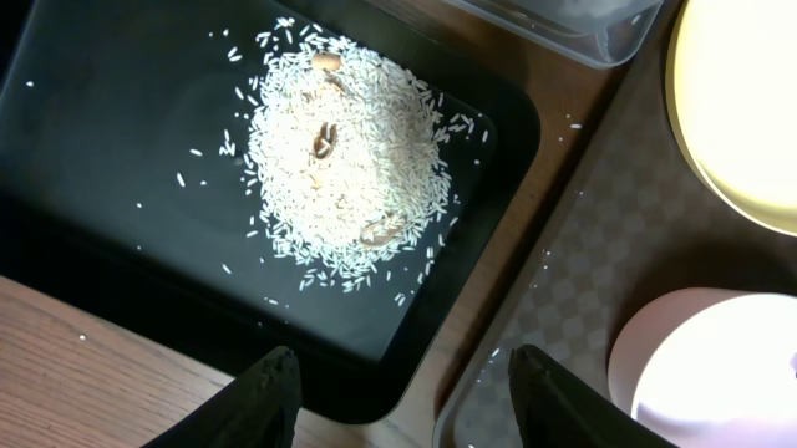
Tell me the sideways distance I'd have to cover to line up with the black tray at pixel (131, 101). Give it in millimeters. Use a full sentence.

Compared with the fingertips, the black tray at pixel (131, 101) sits off to the side by 144 millimeters left.

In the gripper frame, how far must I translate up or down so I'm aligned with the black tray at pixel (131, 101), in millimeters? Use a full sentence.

The vertical component of the black tray at pixel (131, 101)'s offset from the gripper axis, in the wrist image, is 37 millimeters up.

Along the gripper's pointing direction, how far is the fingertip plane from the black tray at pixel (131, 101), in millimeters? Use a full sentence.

Looking down the gripper's axis, the fingertips are behind the black tray at pixel (131, 101) by 150 millimeters.

